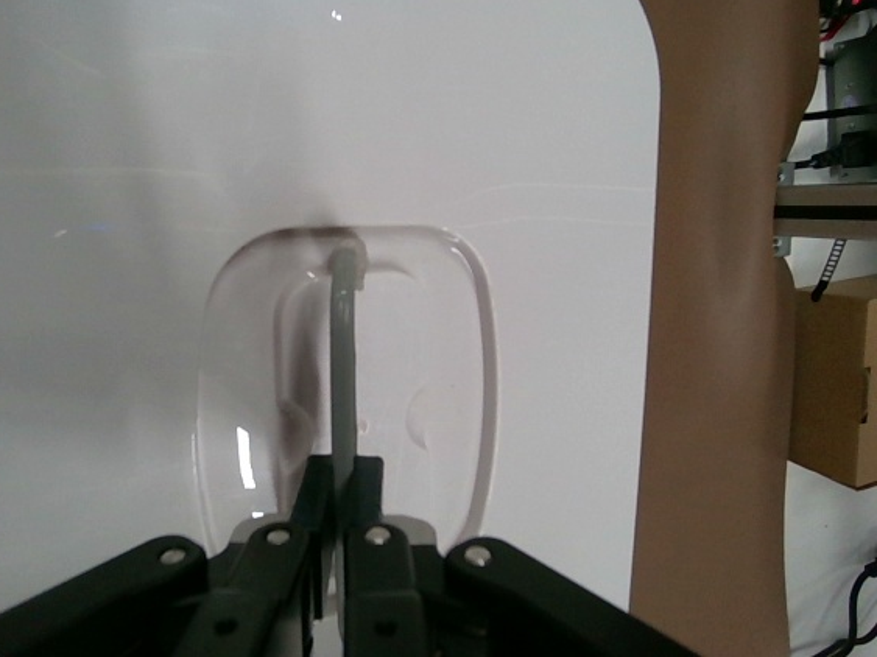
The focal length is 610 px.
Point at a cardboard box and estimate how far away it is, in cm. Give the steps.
Pixel: (834, 427)
Edge pixels: (833, 282), (833, 478)
Apparent span = 478 - 282 = 196 px
Physical span: about 17.4 cm
Depth = focal length * physical span / apparent span = 610 * 17.4 / 196 = 54.2 cm
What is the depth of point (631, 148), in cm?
22.8
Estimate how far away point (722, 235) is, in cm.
48.0
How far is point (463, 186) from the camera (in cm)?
21.4
